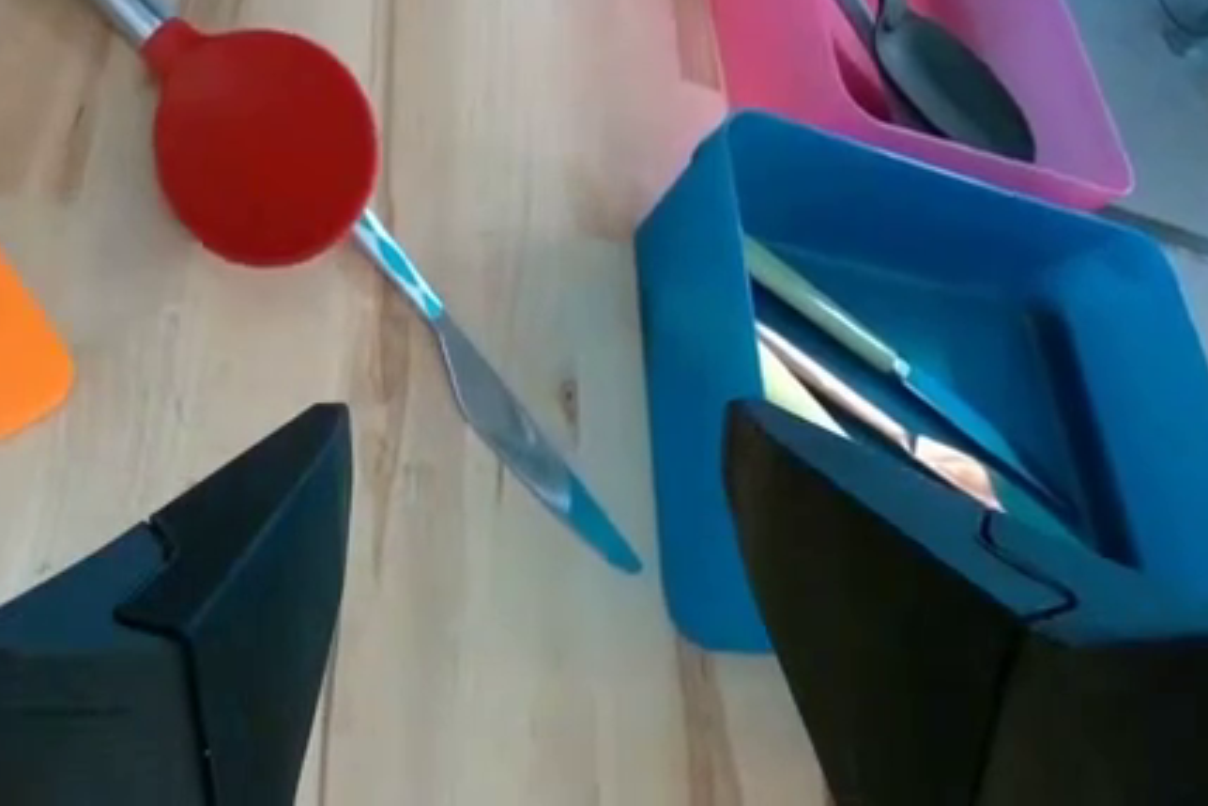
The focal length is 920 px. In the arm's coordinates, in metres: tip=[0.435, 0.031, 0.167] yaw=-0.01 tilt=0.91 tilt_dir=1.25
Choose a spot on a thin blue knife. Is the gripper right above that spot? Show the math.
Thin blue knife: pixel (494, 412)
Where the gripper would land: (276, 637)
Error right in the picture ≈ 0.066 m
Error up in the picture ≈ 0.076 m
Picture right, in the arm's axes = (cos(yaw), sin(yaw)) = (cos(-0.01), sin(-0.01)) = (1.000, -0.010)
Picture up, in the arm's axes = (-sin(yaw), cos(yaw)) = (0.010, 1.000)
Move = error right * picture right + error up * picture up = 0.066 * (1.000, -0.010) + 0.076 * (0.010, 1.000) = (0.067, 0.075) m
Target = tip + move = (0.435, 0.031) + (0.067, 0.075) = (0.502, 0.106) m
Distance to move = sqrt(0.067^2 + 0.075^2) = 0.101 m
Lined up (within 0.02 m)? 0.101 >= 0.02, so no
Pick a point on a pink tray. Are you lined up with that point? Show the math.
Pink tray: pixel (801, 74)
Where the gripper would land: (276, 637)
Error right in the picture ≈ 0.191 m
Error up in the picture ≈ 0.231 m
Picture right, in the arm's axes = (cos(yaw), sin(yaw)) = (cos(-0.01), sin(-0.01)) = (1.000, -0.010)
Picture up, in the arm's axes = (-sin(yaw), cos(yaw)) = (0.010, 1.000)
Move = error right * picture right + error up * picture up = 0.191 * (1.000, -0.010) + 0.231 * (0.010, 1.000) = (0.193, 0.229) m
Target = tip + move = (0.435, 0.031) + (0.193, 0.229) = (0.628, 0.260) m
Distance to move = sqrt(0.193^2 + 0.229^2) = 0.299 m
Lined up (within 0.02 m)? 0.299 >= 0.02, so no
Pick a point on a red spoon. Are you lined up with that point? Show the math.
Red spoon: pixel (263, 116)
Where the gripper would land: (276, 637)
Error right in the picture ≈ -0.027 m
Error up in the picture ≈ 0.142 m
Picture right, in the arm's axes = (cos(yaw), sin(yaw)) = (cos(-0.01), sin(-0.01)) = (1.000, -0.010)
Picture up, in the arm's axes = (-sin(yaw), cos(yaw)) = (0.010, 1.000)
Move = error right * picture right + error up * picture up = -0.027 * (1.000, -0.010) + 0.142 * (0.010, 1.000) = (-0.026, 0.142) m
Target = tip + move = (0.435, 0.031) + (-0.026, 0.142) = (0.409, 0.173) m
Distance to move = sqrt((-0.026)^2 + 0.142^2) = 0.144 m
Lined up (within 0.02 m)? 0.144 >= 0.02, so no
